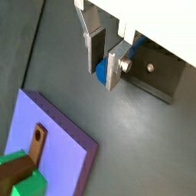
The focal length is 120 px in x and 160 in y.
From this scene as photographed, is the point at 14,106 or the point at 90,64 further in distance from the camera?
the point at 14,106

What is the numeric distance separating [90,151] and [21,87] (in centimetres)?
30.3

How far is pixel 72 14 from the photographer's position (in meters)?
0.316

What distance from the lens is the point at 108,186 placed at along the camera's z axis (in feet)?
0.825

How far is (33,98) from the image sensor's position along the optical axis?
305 mm

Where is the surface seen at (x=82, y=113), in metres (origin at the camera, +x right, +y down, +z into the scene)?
(-0.032, 0.027, 0.289)

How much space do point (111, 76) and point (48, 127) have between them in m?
0.192

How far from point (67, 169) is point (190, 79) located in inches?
9.91

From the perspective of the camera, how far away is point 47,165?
0.855ft

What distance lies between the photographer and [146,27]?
2.76 inches

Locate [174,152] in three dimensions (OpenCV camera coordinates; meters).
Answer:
(0.134, 0.068, 0.203)

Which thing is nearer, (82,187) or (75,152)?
(75,152)

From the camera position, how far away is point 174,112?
0.673 feet

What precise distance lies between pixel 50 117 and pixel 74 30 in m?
0.177

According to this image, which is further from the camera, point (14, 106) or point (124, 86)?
point (14, 106)

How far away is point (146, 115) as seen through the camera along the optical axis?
0.738 feet

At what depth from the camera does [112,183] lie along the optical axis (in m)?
0.249
